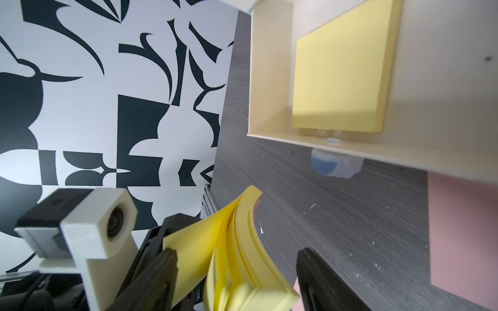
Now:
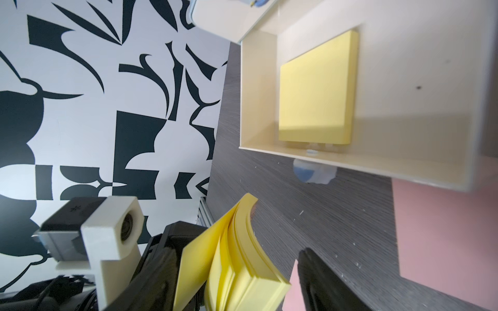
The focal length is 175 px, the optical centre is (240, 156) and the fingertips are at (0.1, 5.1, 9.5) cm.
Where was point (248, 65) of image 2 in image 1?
[259, 40]
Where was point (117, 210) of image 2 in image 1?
[102, 205]
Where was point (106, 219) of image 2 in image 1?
[89, 215]
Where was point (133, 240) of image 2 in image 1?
[124, 235]
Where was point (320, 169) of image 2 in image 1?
[344, 161]
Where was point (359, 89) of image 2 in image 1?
[397, 67]
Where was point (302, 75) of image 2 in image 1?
[324, 49]
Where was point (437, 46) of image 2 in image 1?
out of view
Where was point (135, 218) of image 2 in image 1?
[125, 211]
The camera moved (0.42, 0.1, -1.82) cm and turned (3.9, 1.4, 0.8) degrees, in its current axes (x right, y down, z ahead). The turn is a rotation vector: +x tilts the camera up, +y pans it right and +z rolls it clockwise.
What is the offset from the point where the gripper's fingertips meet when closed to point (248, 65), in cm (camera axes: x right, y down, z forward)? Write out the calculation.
In image 1: (259, 40)
Lens distortion: small
Without the rotation = (259, 40) rotated by (-3.9, -1.4, -0.8) degrees = (253, 56)
Parallax in y = 56 - 65 = -9 px, too small to triangulate
Depth by eye ≈ 19.3 cm
Right of the camera ≈ 1.0 cm
Down from the camera ≈ -9.4 cm
From the fingertips = (right, down, depth) - fingertips = (1.0, -9.4, 19.3) - (0.1, 5.1, 9.5) = (0.9, -14.5, 9.8) cm
Would the fingertips close on that exact spot? no
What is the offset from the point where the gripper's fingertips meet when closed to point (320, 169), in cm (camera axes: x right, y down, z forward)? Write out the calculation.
In image 1: (344, 161)
Lens distortion: small
Without the rotation = (344, 161) rotated by (-3.9, -1.4, -0.8) degrees = (339, 171)
Parallax in x = 339 - 320 = 19 px
Pixels from centre = 339 - 240 = 99 px
Depth = (focal length · move right - pixels from centre · move ahead) / parallax = (175 · 0.42 - 99 · (-1.82)) / 19 = (73.5 - (-180.18)) / 19 = 253.68 / 19 = 13.4 cm
Right of the camera = (x - centre x) · depth / focal length = (320 - 240) · 13.4 / 175 = 6.1 cm
Down from the camera = (y - centre y) · depth / focal length = (169 - 156) · 13.4 / 175 = 1.0 cm
From the fingertips = (right, down, depth) - fingertips = (6.1, 1.0, 13.4) - (0.1, 5.1, 9.5) = (6.0, -4.1, 3.9) cm
Would the fingertips close on that exact spot? no
